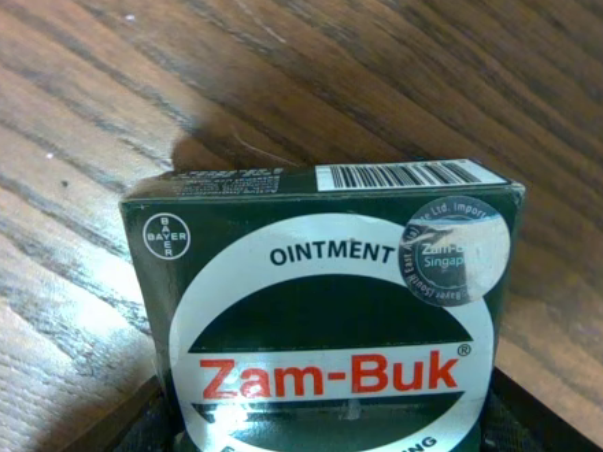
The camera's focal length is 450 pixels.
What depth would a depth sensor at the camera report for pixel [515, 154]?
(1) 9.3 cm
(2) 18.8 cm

1

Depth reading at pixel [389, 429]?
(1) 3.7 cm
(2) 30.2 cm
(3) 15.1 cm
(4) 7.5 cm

4

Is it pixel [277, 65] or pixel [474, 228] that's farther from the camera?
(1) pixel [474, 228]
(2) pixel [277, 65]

2

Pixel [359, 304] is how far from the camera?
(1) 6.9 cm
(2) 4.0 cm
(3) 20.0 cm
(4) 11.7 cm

1

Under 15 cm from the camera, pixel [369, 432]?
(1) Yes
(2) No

1

